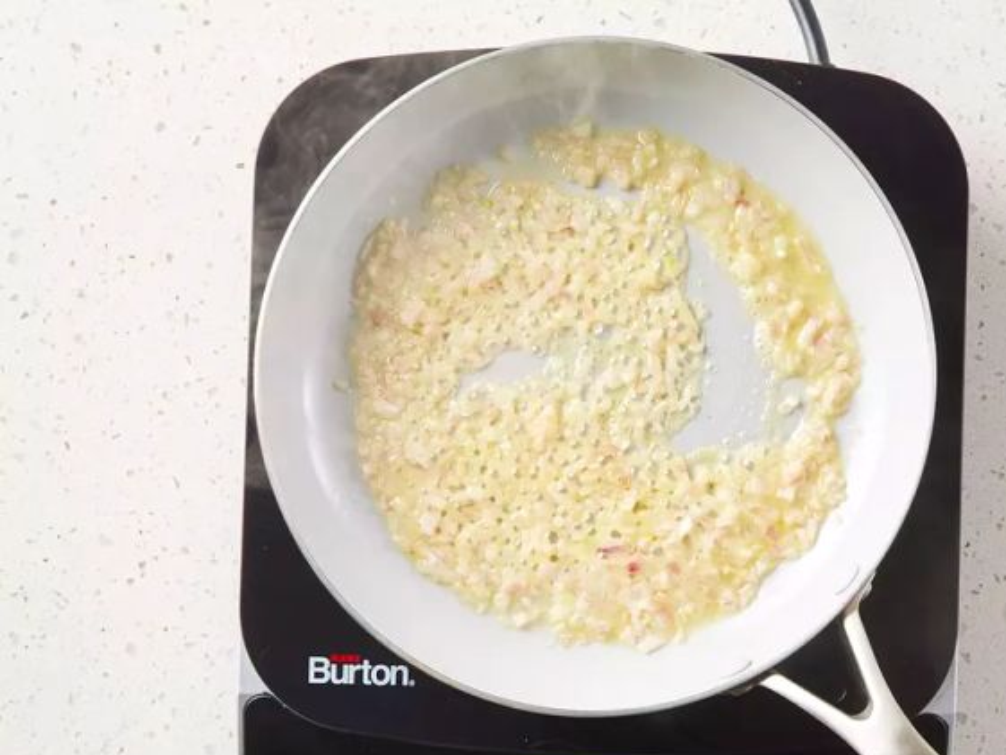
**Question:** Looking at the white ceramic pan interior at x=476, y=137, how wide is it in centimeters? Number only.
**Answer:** 27.8

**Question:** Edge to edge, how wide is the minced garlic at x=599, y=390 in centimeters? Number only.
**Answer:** 21.1

